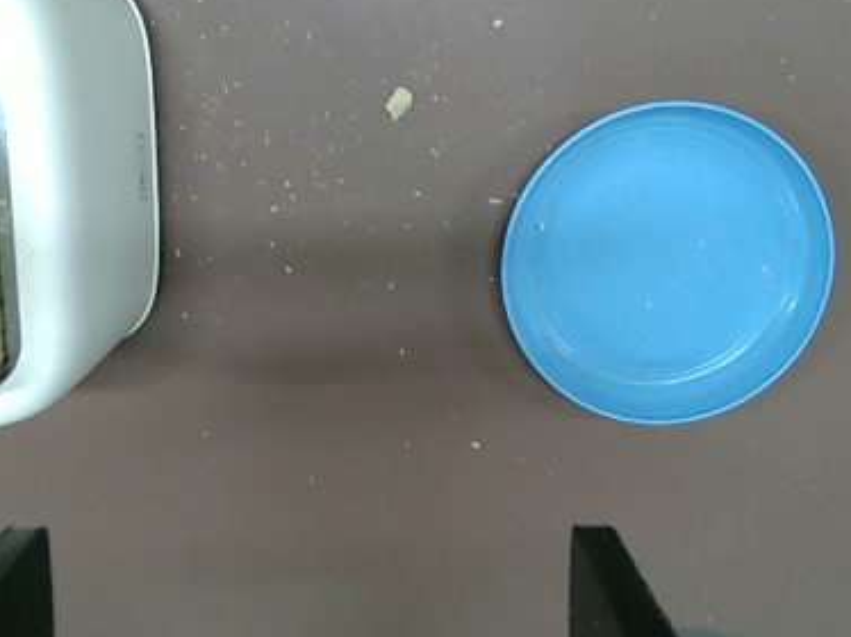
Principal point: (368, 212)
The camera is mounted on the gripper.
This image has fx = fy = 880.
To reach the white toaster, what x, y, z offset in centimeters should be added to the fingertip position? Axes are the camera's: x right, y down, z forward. (-12.5, -8.6, 22.9)
